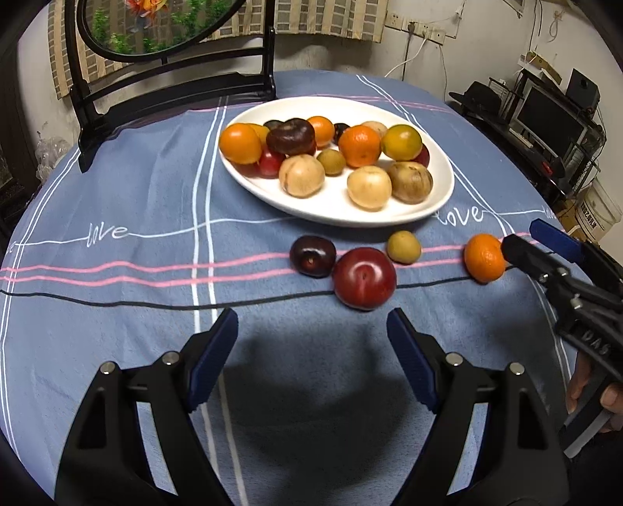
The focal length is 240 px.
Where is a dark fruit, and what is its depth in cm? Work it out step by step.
Pixel: (312, 253)
Edge pixels: (307, 275), (318, 236)
Apparent span = √((318 - 307)² + (275 - 236)²) = 41 px
Real span ≈ 2.7 cm
Distance from the camera = focal length · real span / apparent span = 240 · 2.7 / 41 = 15.8 cm
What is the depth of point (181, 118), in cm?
31.1
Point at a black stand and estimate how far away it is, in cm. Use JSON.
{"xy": [219, 88], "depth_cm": 31.1}
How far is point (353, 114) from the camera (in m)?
0.30
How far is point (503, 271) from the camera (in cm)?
15.8
